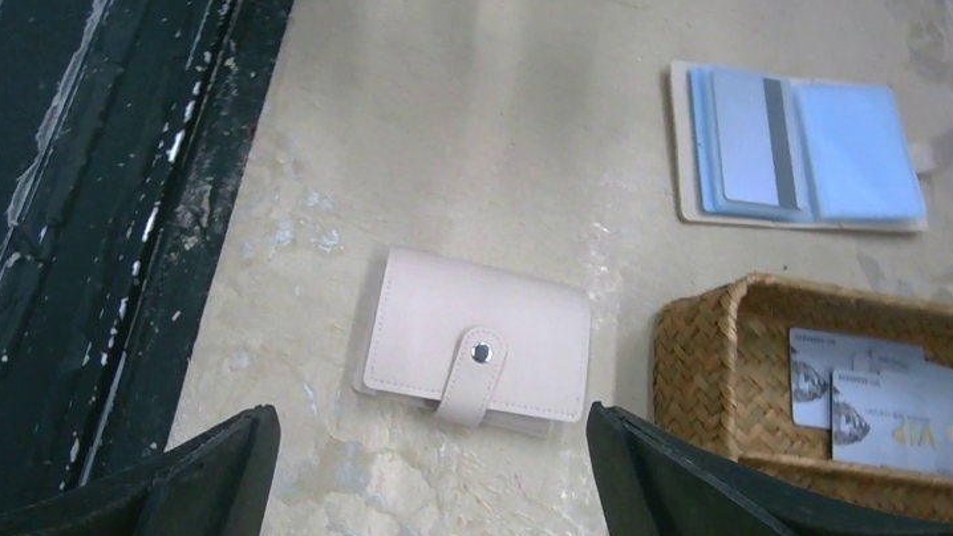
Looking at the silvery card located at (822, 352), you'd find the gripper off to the left in this shot.
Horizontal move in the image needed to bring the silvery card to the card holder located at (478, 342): left.
